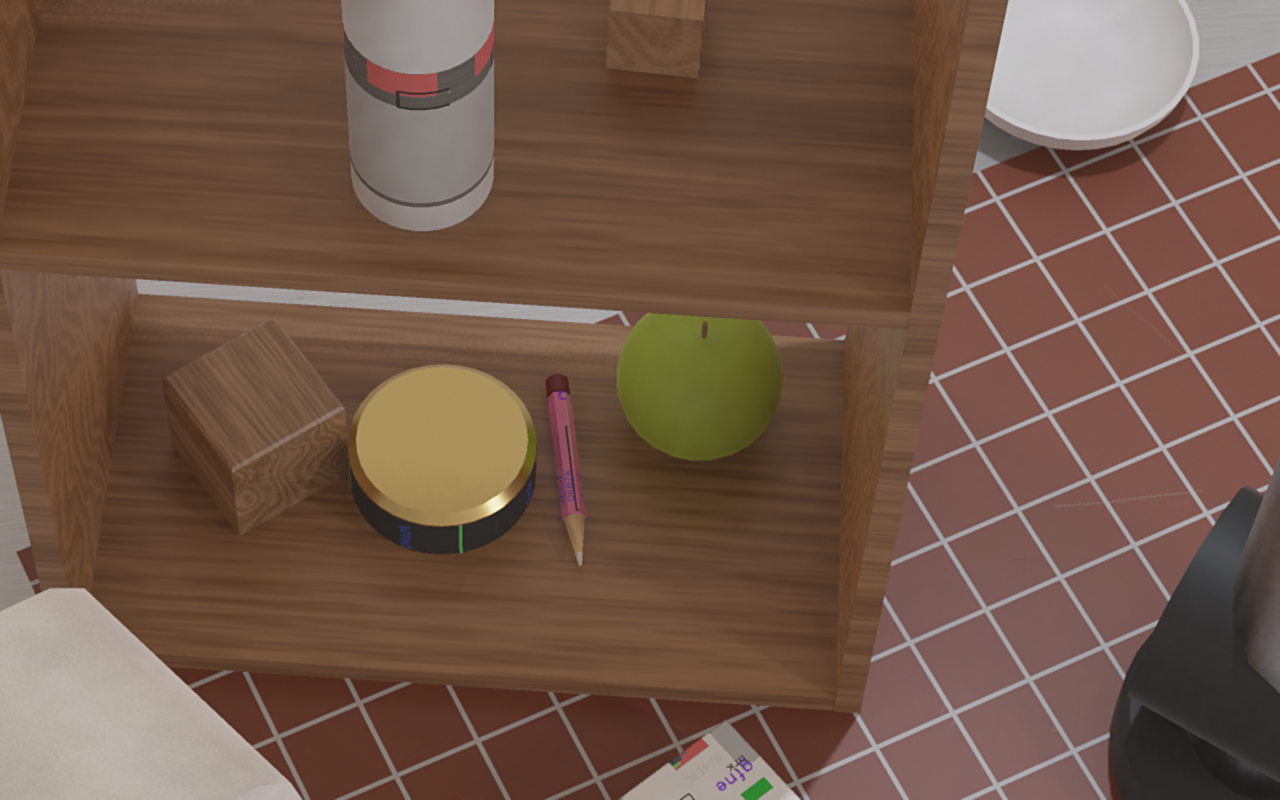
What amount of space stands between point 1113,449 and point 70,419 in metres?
0.49

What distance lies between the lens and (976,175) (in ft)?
5.46

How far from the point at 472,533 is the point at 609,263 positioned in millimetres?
298

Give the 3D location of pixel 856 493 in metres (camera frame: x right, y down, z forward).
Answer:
(0.093, 0.040, 1.451)

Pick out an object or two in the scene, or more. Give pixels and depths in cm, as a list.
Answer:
- pencil (566, 460): 154.4 cm
- can (442, 459): 151.3 cm

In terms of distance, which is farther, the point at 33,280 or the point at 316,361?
the point at 316,361

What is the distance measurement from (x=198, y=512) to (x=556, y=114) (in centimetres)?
34.7

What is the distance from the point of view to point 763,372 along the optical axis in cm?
151.6

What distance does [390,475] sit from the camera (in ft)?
4.95

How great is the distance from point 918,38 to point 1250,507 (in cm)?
26.5

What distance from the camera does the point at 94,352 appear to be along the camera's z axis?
1476 millimetres

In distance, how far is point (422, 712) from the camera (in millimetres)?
1498

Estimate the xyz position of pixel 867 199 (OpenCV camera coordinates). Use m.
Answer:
(0.085, -0.075, 1.260)

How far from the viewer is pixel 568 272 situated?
123.7cm

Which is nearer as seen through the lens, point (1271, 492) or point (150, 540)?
point (1271, 492)

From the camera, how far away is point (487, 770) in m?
1.48

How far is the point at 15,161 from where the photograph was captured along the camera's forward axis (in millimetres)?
1254

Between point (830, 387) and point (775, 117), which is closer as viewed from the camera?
point (775, 117)
